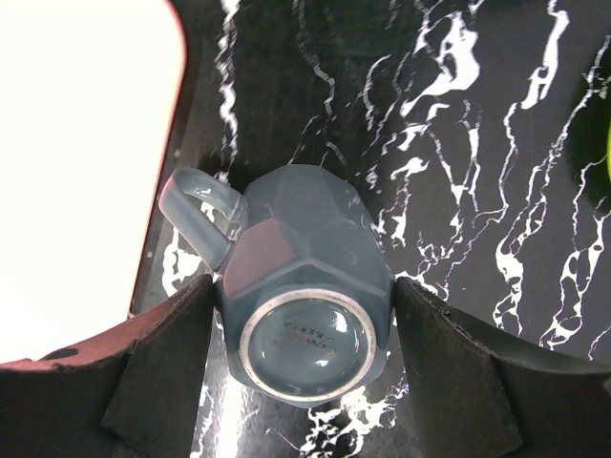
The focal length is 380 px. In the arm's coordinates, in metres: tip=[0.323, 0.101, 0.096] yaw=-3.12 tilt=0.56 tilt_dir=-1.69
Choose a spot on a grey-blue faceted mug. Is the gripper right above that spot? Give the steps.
Grey-blue faceted mug: at (305, 287)
Where the gripper would land: (304, 281)
Gap right in the picture ≈ -0.002 m
Gap up in the picture ≈ 0.012 m
Picture right, in the arm's axes = (cos(yaw), sin(yaw)) = (cos(-3.12), sin(-3.12)) = (-1.000, -0.022)
Picture up, in the arm's axes = (-sin(yaw), cos(yaw)) = (0.022, -1.000)
Move = gap right · picture right + gap up · picture up = -0.002 · (-1.000, -0.022) + 0.012 · (0.022, -1.000) = (0.002, -0.012) m
New position = tip + move = (0.323, 0.101) + (0.002, -0.012) = (0.325, 0.089) m
Length of the move = √(0.002² + (-0.012)²) = 0.012 m
Lined up (within 0.02 m)? 0.012 < 0.02, so yes
